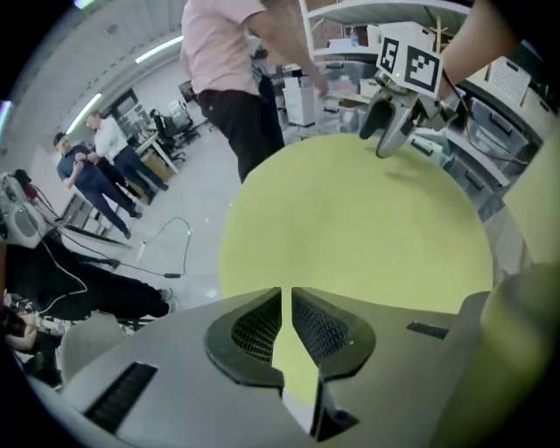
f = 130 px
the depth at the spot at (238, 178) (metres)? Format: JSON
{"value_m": 1.371}
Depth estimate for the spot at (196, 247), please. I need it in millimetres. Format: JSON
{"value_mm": 974}
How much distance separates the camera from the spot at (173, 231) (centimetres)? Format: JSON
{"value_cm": 111.8}
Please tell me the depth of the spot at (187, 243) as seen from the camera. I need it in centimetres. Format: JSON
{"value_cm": 100.8}
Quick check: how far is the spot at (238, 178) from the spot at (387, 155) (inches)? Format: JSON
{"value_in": 56.1}
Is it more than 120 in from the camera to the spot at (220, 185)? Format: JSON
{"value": false}
